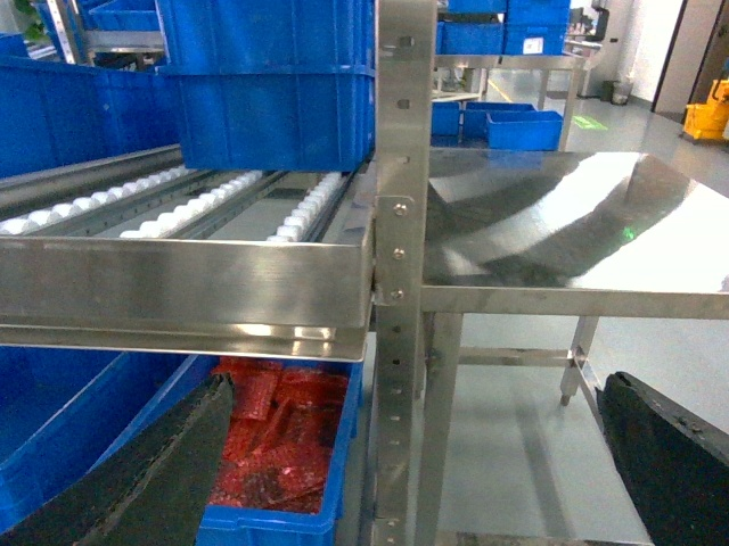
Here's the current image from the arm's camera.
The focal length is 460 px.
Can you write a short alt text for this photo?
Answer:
A stainless steel worktable and roller rack stand among blue plastic bins in an industrial workspace.
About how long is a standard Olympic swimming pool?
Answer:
An Olympic swimming pool is 50 metres long.
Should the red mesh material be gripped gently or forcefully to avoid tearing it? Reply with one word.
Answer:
Gently
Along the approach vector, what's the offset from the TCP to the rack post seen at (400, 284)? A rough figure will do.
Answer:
Around 35 cm.
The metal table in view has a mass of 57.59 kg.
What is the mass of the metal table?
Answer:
57.59 kg
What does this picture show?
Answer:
It shows a metal table next to a rack with rows of white rollers, with blue bins stacked above, a blue bin of red mesh material below, and dark gripper fingers at the lower edges.
